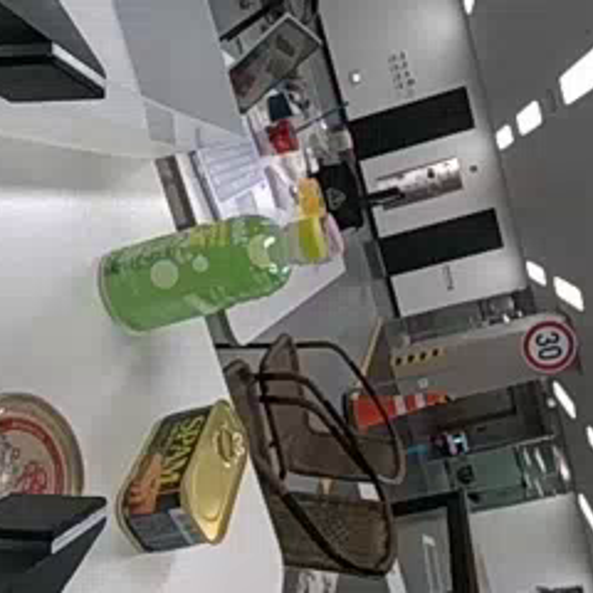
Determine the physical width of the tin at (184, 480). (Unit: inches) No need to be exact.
3 in
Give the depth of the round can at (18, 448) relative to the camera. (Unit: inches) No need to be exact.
9 in
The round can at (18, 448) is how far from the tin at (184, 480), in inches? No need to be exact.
4 in
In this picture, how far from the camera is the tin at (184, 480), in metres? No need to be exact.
0.33 m
